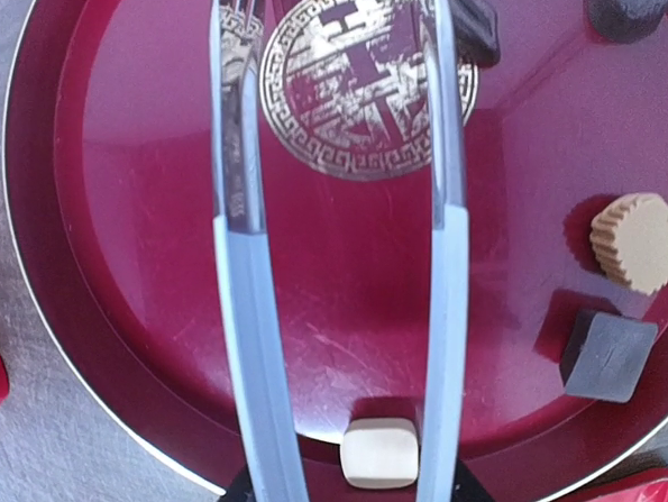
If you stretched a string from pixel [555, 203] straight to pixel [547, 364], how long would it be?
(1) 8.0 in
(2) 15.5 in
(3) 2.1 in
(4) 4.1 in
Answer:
3
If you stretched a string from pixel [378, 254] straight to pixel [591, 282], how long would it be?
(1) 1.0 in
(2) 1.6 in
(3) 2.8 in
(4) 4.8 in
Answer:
3
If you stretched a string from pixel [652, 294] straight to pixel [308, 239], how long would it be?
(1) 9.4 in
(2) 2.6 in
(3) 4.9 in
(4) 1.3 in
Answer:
3
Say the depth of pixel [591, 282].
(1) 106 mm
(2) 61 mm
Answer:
1
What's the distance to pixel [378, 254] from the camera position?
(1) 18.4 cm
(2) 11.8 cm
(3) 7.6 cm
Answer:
2
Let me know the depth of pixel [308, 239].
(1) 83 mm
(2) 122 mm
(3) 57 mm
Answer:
2
